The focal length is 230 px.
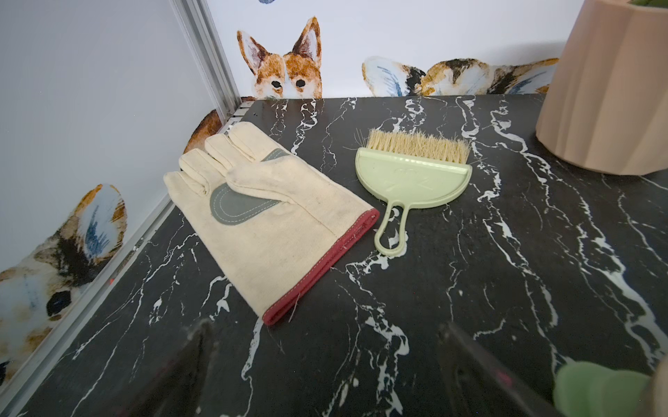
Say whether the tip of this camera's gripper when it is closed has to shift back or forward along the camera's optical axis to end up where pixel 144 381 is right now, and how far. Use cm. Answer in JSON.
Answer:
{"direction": "back", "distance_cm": 3.1}

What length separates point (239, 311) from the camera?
179 millimetres

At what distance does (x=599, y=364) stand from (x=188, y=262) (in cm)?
29.9

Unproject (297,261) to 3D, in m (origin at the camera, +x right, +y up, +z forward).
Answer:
(-0.024, -0.045, 0.192)

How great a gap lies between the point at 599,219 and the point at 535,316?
4.52 inches

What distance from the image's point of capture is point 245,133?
1.031 feet

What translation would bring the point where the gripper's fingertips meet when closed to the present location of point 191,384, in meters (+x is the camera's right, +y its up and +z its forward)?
(-0.046, -0.008, -0.015)

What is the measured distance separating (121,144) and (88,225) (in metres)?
0.10

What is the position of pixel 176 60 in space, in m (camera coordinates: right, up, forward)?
(-0.234, 0.208, 0.362)

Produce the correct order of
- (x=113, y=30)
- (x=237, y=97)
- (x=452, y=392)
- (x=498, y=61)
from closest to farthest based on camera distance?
(x=452, y=392) < (x=113, y=30) < (x=498, y=61) < (x=237, y=97)

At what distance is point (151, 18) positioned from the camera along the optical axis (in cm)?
32.3

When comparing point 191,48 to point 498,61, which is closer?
point 498,61

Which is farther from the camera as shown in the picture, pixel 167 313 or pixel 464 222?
pixel 464 222

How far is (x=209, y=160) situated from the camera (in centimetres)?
29.1

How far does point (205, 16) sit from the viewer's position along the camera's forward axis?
1.229 ft

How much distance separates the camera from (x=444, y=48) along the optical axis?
0.35m

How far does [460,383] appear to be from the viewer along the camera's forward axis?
0.09 meters

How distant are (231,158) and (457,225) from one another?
0.26 metres

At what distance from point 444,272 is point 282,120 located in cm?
29.8

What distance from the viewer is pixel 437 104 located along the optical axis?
344 mm

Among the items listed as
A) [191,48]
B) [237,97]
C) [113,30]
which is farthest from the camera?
[237,97]

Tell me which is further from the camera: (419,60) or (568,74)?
(419,60)

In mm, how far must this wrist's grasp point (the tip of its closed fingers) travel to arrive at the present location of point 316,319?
80

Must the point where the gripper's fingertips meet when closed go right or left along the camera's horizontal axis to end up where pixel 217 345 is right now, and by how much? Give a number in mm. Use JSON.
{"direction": "left", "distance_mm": 78}

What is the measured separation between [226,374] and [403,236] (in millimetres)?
161

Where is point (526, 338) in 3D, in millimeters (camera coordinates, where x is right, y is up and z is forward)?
(126, -80, 148)

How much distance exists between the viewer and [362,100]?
0.38m
